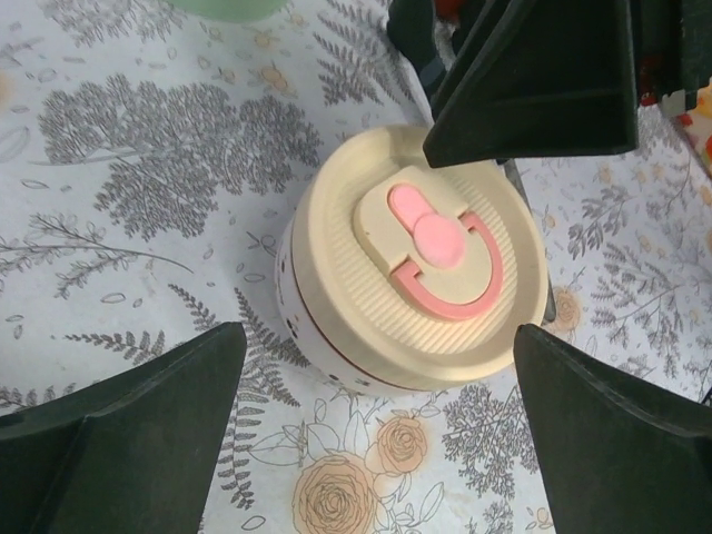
Work out how much farther pixel (x=274, y=62) lies from the camera than pixel (x=448, y=228) does. Report lengths in centimetres. Round it. Say it as you would aloud.
=> Eight centimetres.
Compare pixel (x=285, y=464) with pixel (x=656, y=308): which one is closer to the camera?
=> Pixel (x=285, y=464).
What's the z-distance of pixel (x=141, y=483) from the camera (centimetres)? Round it. Say it as you would aloud.
=> Nine centimetres.
distance from camera to pixel (x=654, y=272) (centimetres)? Round it. Say it as you would aloud.
=> Thirty-five centimetres.
is pixel (x=170, y=414) closer than 5 centimetres to the camera
(Y/N)
=> N.
what's the real distance pixel (x=170, y=414) to pixel (x=285, y=464)
Report lengths in centimetres. Round it. Say it as you would aloud.
=> Twelve centimetres.
